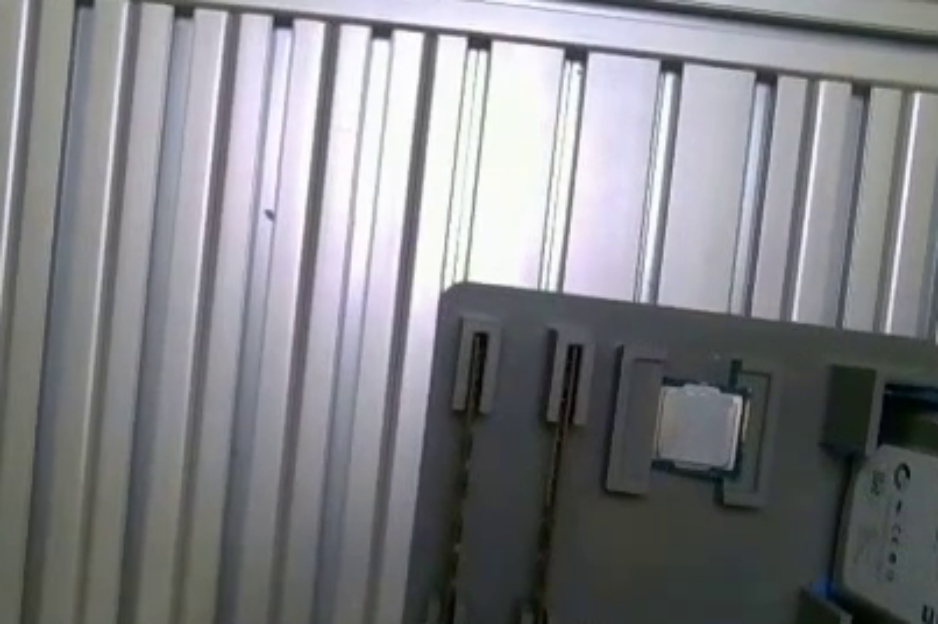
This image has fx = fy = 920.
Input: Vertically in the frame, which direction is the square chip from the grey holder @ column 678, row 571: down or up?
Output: up
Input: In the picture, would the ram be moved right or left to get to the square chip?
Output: right
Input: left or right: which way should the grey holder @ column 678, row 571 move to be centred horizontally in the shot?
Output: left
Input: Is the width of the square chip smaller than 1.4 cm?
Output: no
